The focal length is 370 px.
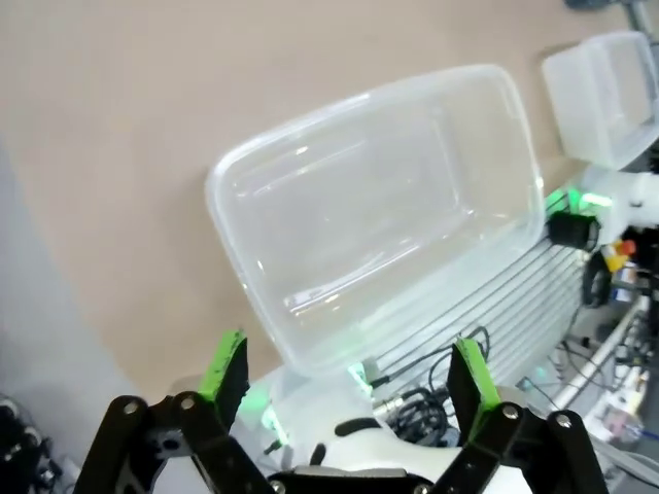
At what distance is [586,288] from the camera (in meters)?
0.838

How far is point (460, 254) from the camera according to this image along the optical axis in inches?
18.51

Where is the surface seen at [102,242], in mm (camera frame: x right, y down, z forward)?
(-223, -10, 320)

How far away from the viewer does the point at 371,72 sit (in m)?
0.385

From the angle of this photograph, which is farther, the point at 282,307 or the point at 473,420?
the point at 282,307

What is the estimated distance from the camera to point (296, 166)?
0.376 m

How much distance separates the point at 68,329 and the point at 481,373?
4.162ft

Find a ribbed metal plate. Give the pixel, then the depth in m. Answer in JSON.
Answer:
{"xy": [514, 304], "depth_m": 0.736}

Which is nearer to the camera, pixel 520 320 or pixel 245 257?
pixel 245 257

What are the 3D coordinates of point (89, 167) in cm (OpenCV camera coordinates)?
(-23.2, -8.2, 30.2)

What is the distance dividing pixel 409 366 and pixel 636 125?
30.34 inches

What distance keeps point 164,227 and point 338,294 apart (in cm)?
20.2

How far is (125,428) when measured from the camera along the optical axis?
8.0cm

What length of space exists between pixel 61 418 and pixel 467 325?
1.364 metres

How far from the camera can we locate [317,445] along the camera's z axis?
1.349 feet

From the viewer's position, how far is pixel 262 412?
544 millimetres

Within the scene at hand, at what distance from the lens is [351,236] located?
0.411 m

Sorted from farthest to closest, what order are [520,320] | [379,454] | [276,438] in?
[520,320], [276,438], [379,454]
